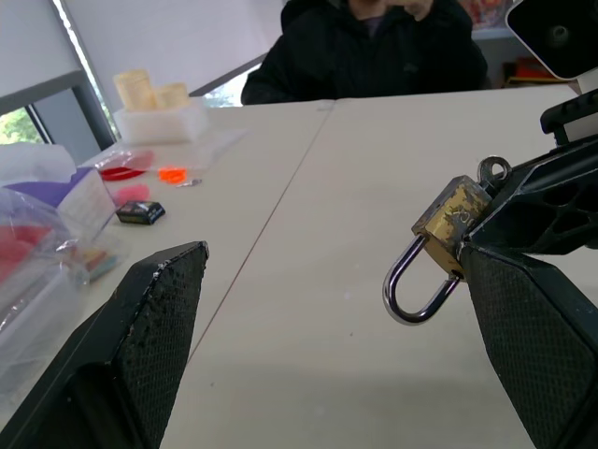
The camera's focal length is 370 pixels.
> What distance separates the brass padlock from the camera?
11 cm
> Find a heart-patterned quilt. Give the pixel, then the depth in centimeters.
no heart-patterned quilt visible
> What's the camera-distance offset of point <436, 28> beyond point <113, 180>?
34 cm
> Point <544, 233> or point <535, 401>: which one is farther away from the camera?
point <544, 233>
